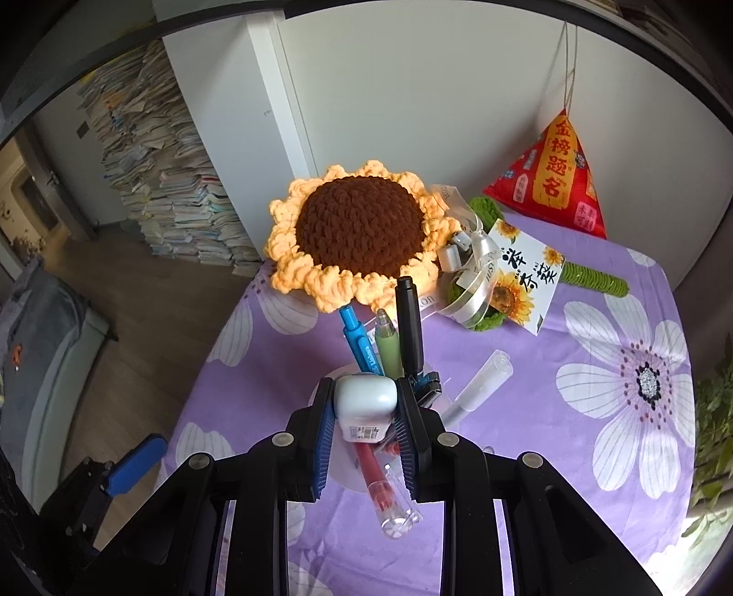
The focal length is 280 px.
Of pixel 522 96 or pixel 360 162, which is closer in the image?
pixel 522 96

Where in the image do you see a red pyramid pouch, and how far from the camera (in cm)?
(555, 179), 31.6 cm

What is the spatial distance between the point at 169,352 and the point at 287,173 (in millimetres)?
848

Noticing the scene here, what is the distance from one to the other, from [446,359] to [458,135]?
43.2 centimetres

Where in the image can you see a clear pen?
[477,385]

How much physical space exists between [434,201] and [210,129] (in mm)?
553

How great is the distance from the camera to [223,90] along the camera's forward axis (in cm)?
38.3

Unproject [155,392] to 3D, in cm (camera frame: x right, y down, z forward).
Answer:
(-79.7, 30.2, 83.8)

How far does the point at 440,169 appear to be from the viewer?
0.510m

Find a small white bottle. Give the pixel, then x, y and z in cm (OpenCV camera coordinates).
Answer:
(364, 429), at (0.0, 4.6, 10.5)

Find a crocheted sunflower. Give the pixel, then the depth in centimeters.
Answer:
(358, 229), 24.3 centimeters

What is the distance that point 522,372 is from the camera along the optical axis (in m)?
0.221

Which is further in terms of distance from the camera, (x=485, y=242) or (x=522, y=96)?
(x=522, y=96)

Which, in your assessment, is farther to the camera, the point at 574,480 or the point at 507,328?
the point at 507,328

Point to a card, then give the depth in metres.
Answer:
(527, 280), 0.241 metres

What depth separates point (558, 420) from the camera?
19.0cm

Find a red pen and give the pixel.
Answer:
(374, 472)

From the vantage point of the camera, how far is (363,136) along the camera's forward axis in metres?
0.495

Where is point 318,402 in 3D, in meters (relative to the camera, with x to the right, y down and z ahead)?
(-0.017, 0.033, 0.100)

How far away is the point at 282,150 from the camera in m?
0.500

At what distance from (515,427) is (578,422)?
6.7 centimetres

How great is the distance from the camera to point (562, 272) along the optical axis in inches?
9.73

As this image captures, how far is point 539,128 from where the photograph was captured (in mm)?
353
